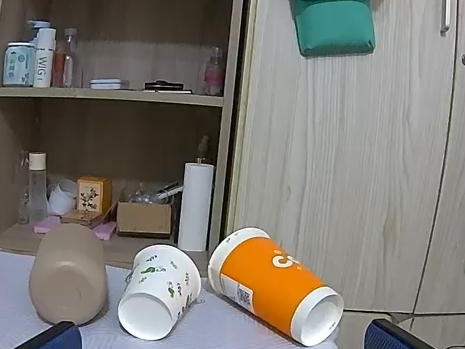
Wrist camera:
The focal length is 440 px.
**If a caption for this image read 'the tan cylinder at (67, 278) is on the left, the orange paper cup is on the right', would the caption contain an error?**
no

**If the orange paper cup is towed to the left on screen, is it being pulled toward the tan cylinder at (67, 278)?**
yes

